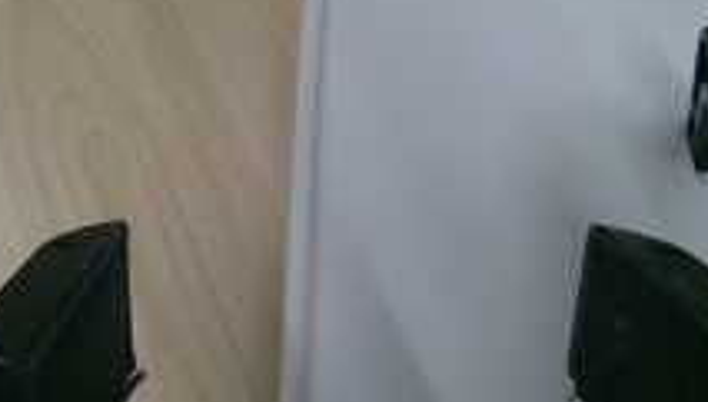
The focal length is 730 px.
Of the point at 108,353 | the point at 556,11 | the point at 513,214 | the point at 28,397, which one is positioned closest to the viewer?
the point at 28,397

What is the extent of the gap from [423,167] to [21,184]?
0.101 metres

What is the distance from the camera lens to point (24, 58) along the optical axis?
0.623 feet

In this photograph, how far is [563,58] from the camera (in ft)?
0.570

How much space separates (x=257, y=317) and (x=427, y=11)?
0.083 m

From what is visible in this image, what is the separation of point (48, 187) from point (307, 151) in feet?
0.222

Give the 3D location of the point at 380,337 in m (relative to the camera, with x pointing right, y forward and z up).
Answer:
(0.005, 0.145, -0.027)

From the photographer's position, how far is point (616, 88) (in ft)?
0.565

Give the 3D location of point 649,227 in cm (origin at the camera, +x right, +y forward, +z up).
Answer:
(6.2, 16.0, -0.6)

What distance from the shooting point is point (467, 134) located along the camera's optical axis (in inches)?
6.43

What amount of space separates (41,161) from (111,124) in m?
0.020

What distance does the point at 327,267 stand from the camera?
0.488ft

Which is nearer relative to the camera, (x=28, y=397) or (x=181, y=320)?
(x=28, y=397)

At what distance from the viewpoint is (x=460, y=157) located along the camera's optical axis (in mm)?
161

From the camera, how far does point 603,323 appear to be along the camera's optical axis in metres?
0.099

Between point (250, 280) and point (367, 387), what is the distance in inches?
1.83

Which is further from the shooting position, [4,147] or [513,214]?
[4,147]

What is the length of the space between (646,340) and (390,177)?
7.7 cm

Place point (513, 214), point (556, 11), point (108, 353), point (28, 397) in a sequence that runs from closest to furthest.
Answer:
point (28, 397) → point (108, 353) → point (513, 214) → point (556, 11)

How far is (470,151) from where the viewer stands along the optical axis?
162 millimetres

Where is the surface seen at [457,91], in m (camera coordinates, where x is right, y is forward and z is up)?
(0.023, 0.167, 0.025)

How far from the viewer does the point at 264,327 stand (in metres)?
0.170
